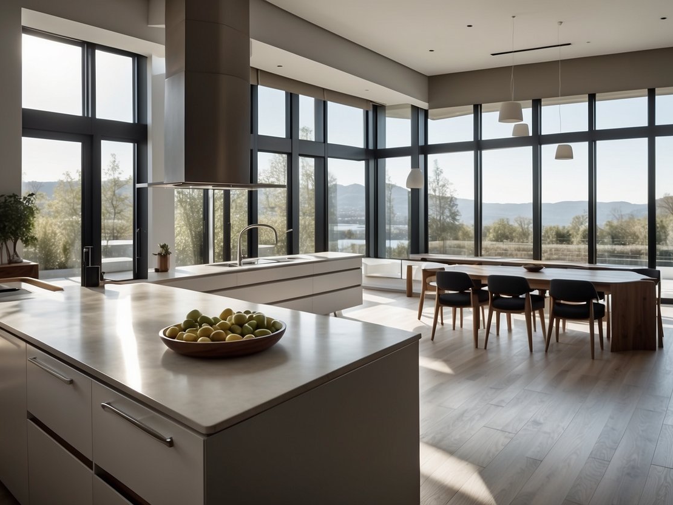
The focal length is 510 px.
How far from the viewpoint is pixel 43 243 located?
520cm

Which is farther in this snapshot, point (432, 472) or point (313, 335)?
point (432, 472)

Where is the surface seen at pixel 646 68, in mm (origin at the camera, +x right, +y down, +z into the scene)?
(4503, -2666, 7333)

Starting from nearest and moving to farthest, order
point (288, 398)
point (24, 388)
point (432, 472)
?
point (288, 398), point (24, 388), point (432, 472)

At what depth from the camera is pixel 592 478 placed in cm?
259

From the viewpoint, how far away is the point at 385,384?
75.7 inches

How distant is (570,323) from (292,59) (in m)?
4.83

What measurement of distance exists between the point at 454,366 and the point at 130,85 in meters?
4.70

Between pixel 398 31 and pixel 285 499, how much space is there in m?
6.34

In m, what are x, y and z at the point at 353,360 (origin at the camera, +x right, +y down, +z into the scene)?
(0.06, 0.38, 1.77)

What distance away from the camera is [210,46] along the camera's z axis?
3.72m

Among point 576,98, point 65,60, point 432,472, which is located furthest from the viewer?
point 576,98

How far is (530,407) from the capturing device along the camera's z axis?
355 centimetres

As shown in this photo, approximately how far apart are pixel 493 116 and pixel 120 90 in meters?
5.80

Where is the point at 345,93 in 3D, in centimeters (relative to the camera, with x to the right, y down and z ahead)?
(15, -260, 827)

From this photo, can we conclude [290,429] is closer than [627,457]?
Yes

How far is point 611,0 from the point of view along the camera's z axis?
18.2 feet

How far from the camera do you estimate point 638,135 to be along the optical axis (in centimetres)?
750

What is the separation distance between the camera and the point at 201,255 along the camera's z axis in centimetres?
669

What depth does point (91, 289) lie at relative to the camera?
11.3 feet

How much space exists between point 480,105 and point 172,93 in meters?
6.19

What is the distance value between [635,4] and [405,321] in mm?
4474
